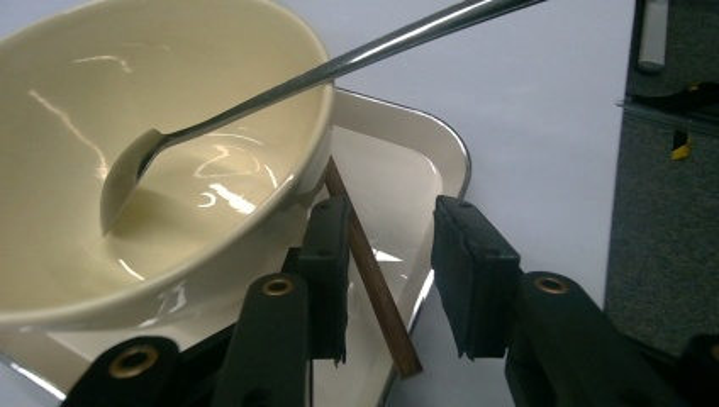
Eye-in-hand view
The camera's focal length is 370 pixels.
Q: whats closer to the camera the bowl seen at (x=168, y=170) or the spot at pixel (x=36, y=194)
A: Looks like the spot at pixel (x=36, y=194).
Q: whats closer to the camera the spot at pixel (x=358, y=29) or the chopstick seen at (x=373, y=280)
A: Looks like the chopstick seen at (x=373, y=280).
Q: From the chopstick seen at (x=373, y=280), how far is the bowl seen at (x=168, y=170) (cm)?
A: The distance is about 10.9 cm.
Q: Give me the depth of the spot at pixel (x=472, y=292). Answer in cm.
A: Around 7.3 cm.
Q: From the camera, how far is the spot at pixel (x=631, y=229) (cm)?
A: Looks like 87.8 cm.
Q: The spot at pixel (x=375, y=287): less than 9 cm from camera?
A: No
